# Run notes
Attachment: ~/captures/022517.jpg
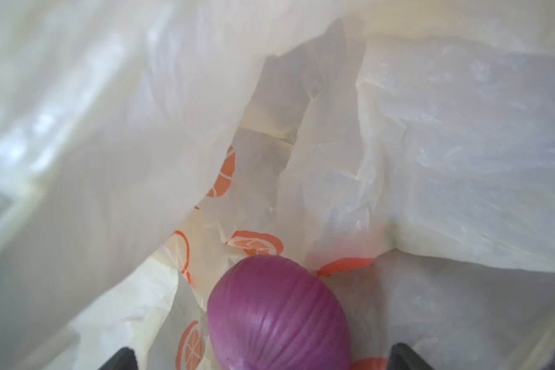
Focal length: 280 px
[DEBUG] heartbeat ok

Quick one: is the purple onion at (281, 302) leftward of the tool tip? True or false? False.
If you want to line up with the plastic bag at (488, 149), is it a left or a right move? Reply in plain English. With the gripper as reference, the plastic bag at (488, 149) sits to the right.
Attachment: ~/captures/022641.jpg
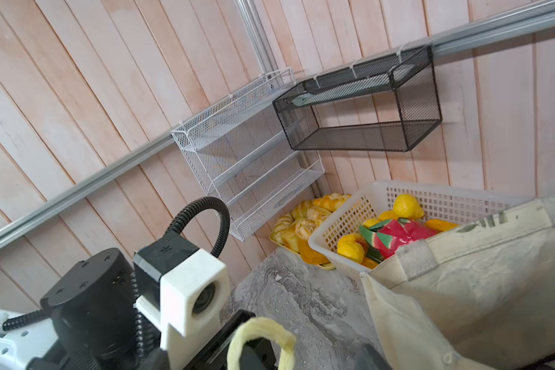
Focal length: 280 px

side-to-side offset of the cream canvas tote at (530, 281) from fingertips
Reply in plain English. The lateral offset of the cream canvas tote at (530, 281) from the gripper fingertips is 30.4 cm right.
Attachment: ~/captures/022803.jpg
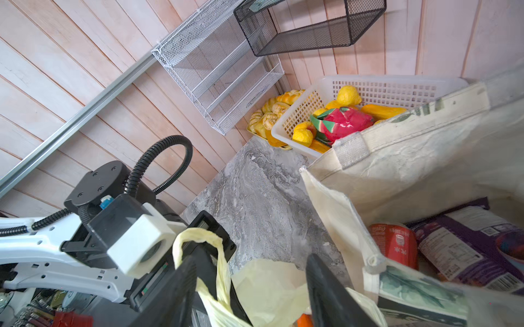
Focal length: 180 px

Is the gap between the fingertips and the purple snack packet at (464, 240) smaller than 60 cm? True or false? True.
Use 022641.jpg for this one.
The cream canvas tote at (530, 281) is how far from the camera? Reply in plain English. The estimated depth of the cream canvas tote at (530, 281) from the camera is 31.4 cm.
